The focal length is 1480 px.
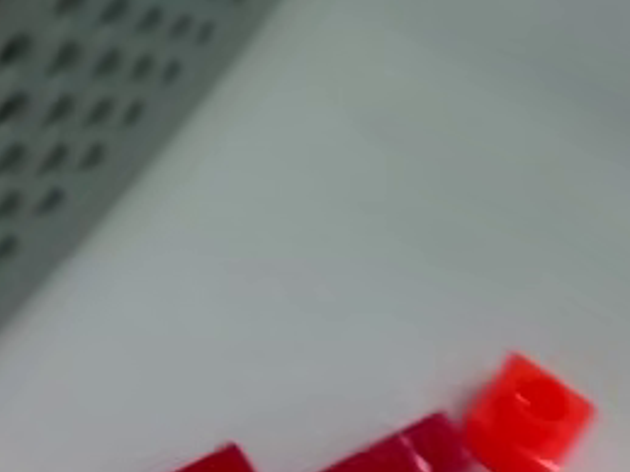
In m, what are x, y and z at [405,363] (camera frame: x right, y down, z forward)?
(0.015, 0.021, 0.245)

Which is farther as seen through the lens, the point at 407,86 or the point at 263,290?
the point at 407,86

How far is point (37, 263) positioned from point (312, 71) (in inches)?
3.25

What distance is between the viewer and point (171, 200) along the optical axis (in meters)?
0.253

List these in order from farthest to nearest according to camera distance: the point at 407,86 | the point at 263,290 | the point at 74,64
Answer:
the point at 407,86 → the point at 263,290 → the point at 74,64

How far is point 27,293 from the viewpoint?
218 millimetres

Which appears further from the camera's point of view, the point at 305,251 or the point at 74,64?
the point at 305,251

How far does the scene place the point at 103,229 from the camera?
246 mm

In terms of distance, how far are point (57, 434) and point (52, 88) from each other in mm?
68

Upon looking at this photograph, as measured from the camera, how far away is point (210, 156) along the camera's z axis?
260 millimetres

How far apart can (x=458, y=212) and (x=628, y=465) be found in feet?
0.169

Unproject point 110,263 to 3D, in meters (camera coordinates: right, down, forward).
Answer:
(-0.034, 0.005, 0.243)

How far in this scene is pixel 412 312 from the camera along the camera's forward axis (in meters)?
0.252

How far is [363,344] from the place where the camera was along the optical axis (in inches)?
9.67

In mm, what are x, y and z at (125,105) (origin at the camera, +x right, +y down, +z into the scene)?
(-27, -18, 206)

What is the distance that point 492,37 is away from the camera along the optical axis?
291mm

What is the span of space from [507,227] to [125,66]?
0.308ft

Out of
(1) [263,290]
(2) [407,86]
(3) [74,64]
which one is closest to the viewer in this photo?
(3) [74,64]

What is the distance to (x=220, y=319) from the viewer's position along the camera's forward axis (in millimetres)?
242

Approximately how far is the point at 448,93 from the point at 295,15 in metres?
0.033

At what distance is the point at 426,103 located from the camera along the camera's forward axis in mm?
278

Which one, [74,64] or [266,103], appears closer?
[74,64]

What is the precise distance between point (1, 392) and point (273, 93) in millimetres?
79
